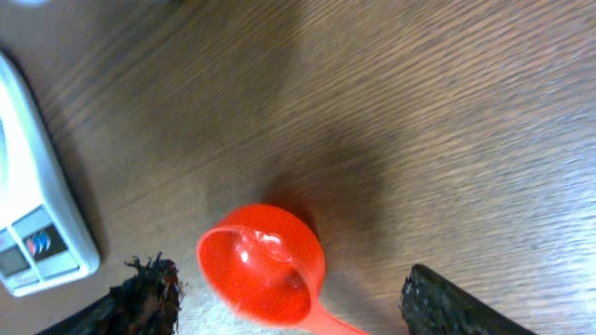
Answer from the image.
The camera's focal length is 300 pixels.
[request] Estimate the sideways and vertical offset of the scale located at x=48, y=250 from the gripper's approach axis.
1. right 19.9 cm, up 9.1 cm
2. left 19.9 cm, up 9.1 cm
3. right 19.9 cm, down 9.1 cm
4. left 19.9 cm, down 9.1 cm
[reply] 4. left 19.9 cm, down 9.1 cm
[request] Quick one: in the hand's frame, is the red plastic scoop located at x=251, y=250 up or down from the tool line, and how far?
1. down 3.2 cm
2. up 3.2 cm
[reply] 1. down 3.2 cm
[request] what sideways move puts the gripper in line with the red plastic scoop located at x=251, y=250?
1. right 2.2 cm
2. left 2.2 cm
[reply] 2. left 2.2 cm
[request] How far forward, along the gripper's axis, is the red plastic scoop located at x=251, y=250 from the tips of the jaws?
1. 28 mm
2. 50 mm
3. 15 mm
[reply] 2. 50 mm
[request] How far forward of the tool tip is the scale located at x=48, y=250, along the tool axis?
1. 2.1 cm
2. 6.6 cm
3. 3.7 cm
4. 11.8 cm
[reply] 4. 11.8 cm
